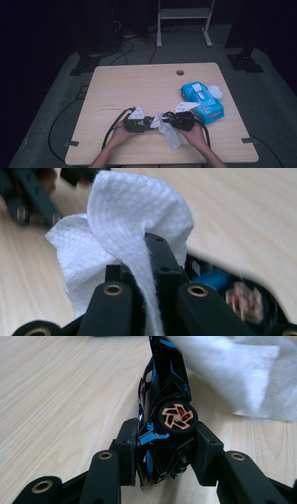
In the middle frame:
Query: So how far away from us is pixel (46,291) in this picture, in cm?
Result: 20cm
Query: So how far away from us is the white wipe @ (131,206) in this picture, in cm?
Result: 9cm
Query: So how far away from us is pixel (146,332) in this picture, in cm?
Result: 8cm
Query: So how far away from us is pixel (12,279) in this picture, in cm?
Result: 21cm
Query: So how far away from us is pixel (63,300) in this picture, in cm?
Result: 19cm
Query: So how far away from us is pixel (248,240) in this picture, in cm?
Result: 23cm
